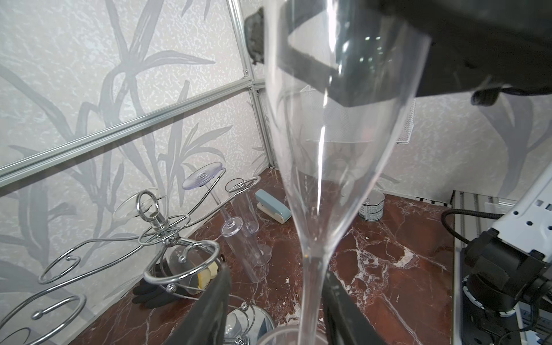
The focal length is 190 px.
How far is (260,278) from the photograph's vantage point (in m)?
0.503

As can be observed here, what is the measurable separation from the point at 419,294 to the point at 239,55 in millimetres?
908

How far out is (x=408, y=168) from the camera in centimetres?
64.7

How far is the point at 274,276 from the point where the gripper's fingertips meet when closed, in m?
0.456

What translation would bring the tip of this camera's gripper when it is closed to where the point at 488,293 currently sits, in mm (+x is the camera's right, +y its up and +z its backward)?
(365, -143, -235)

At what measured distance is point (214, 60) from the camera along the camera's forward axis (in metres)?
0.715

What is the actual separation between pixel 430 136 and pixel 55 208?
0.997 m

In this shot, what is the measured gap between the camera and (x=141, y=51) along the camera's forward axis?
54.1 cm

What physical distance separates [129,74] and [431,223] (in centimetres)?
90.8

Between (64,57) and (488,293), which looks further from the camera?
(64,57)

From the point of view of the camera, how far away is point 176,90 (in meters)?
0.630

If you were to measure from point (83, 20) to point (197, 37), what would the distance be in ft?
0.952

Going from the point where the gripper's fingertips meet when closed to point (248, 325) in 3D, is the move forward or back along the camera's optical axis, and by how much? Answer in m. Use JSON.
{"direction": "forward", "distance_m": 0.314}

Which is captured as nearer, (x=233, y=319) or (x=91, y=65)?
(x=233, y=319)

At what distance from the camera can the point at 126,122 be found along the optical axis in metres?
0.513

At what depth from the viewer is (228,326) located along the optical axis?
16.30 inches

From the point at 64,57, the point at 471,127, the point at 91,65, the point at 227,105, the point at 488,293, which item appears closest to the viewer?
the point at 488,293

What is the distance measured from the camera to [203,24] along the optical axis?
661mm

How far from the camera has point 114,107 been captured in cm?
51.4

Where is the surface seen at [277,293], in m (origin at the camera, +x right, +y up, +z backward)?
(0.006, -0.273, -0.467)

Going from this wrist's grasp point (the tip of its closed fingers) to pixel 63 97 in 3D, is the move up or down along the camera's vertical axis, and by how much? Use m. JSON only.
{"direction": "up", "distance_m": 0.211}

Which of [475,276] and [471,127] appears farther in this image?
[471,127]

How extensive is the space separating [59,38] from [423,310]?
0.929 m

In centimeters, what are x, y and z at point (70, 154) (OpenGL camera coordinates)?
(-45.9, 3.6, -43.2)

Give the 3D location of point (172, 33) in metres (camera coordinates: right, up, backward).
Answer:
(-0.316, 0.398, -0.594)

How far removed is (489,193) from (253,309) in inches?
27.94

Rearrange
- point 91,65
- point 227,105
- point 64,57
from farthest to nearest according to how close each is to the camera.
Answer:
point 227,105 → point 91,65 → point 64,57
